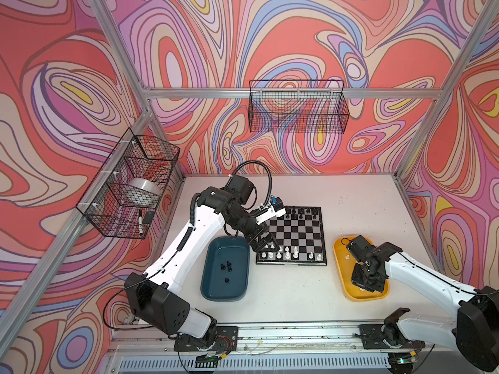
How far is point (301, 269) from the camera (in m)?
0.907
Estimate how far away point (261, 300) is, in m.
0.845
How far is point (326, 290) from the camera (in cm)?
85.6
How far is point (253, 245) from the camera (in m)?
0.638
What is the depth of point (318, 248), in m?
0.945
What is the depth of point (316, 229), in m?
1.008
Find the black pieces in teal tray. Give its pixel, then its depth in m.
(228, 267), 0.890 m
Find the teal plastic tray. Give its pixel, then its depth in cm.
(225, 276), 88.7 cm
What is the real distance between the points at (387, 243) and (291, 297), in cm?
40.2
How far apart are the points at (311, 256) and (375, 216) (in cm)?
39.1
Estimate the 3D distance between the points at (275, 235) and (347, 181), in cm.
54.9
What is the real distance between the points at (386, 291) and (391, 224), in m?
0.353
